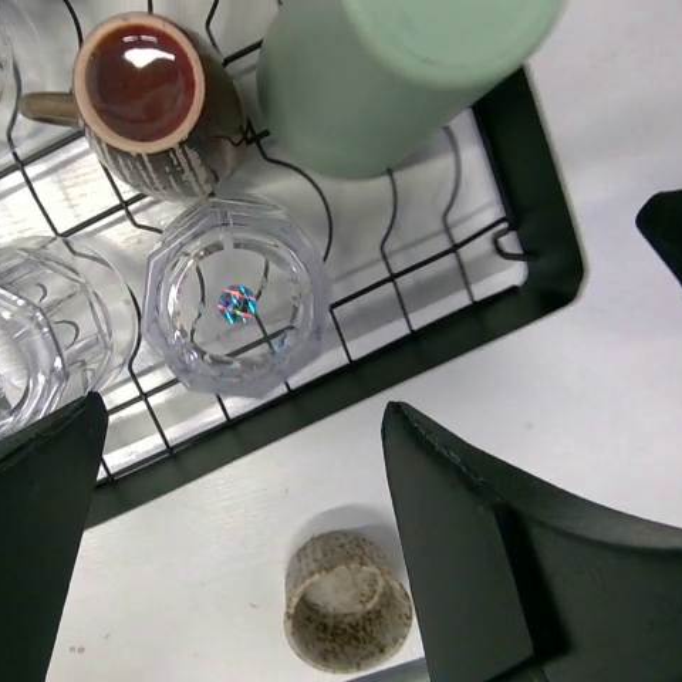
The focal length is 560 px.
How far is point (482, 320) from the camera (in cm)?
28.3
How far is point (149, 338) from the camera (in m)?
0.188
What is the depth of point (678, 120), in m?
0.296
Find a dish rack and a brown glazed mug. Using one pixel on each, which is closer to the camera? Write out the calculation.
Dish rack: pixel (452, 249), depth ≈ 30.0 cm
Brown glazed mug: pixel (155, 103), depth ≈ 17.6 cm
Comparison: 17.6 < 30.0
Closer: brown glazed mug
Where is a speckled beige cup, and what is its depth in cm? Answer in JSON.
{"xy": [347, 621], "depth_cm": 34.6}
